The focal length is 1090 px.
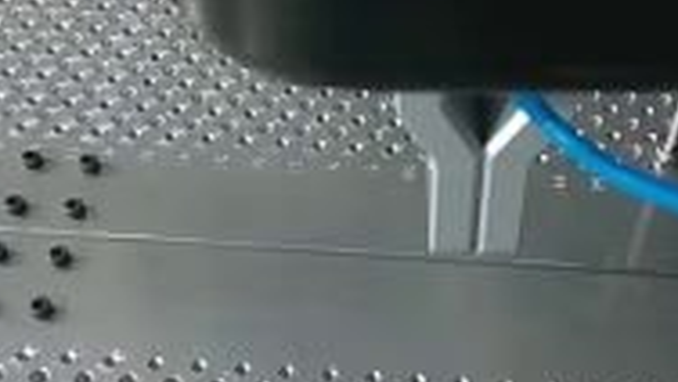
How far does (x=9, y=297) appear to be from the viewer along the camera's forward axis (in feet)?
1.739

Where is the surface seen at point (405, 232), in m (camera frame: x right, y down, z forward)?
(0.034, 0.021, 0.551)

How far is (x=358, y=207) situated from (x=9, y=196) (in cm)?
17.9

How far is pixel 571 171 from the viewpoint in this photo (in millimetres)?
576

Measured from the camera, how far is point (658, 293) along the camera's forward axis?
0.525 m

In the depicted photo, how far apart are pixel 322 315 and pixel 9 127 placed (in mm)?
209

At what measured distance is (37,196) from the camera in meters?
0.570

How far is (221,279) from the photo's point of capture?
1.755ft

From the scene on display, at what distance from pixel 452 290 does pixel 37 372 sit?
0.640 ft

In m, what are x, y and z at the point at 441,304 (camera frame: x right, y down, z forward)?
(0.049, 0.054, 0.523)

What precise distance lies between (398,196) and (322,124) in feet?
0.213

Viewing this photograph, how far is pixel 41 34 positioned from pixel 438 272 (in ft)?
0.923

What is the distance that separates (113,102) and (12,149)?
59 mm

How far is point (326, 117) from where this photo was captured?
0.602m

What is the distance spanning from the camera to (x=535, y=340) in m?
0.509

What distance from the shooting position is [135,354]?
50.8 centimetres

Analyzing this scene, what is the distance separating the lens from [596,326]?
514mm

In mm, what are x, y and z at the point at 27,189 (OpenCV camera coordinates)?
(-160, -1, 572)
